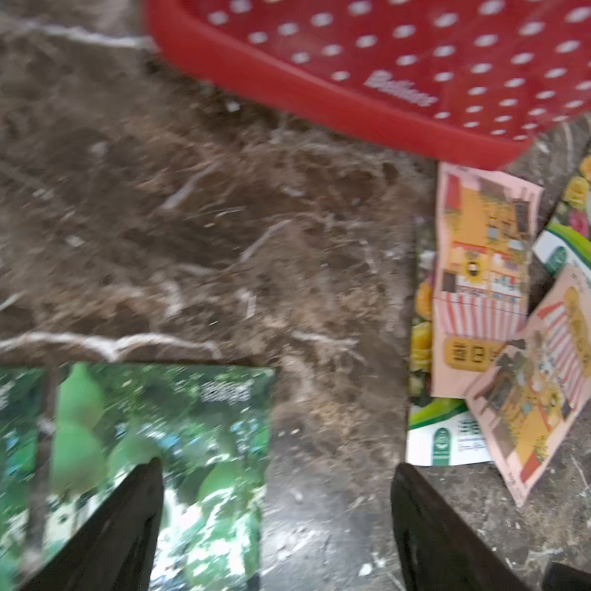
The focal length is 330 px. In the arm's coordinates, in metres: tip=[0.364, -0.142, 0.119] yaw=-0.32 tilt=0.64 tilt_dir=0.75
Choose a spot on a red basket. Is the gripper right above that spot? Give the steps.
Red basket: pixel (469, 62)
Going straight down, the gripper lands at: (212, 403)
Error right in the image ≈ 0.110 m
Error up in the image ≈ 0.164 m
Image right, in the arm's axes = (cos(yaw), sin(yaw)) = (cos(-0.32), sin(-0.32)) = (0.949, -0.315)
Image up, in the arm's axes = (-sin(yaw), cos(yaw)) = (0.315, 0.949)
Move = error right × image right + error up × image up = 0.110 × (0.949, -0.315) + 0.164 × (0.315, 0.949) = (0.156, 0.121) m
Goal = tip + move = (0.364, -0.142) + (0.156, 0.121) = (0.520, -0.021) m
Length of the move = √(0.156² + 0.121²) = 0.197 m
Lined up (within 0.02 m)? 0.197 ≥ 0.02, so no
